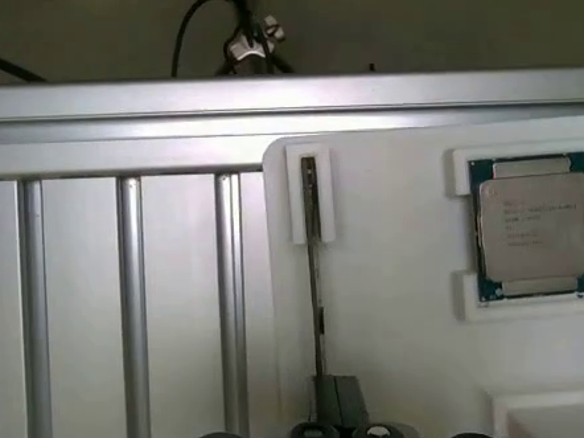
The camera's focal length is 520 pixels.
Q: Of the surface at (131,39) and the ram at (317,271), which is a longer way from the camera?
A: The farther one is the surface at (131,39).
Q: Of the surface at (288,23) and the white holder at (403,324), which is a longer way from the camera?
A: The farther one is the surface at (288,23).
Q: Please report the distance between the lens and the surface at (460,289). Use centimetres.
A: Estimated at 19.8 centimetres.
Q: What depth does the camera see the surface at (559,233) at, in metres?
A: I'd say 0.187 metres.
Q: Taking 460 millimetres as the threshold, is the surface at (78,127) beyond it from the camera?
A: no
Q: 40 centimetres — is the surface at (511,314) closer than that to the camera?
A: yes
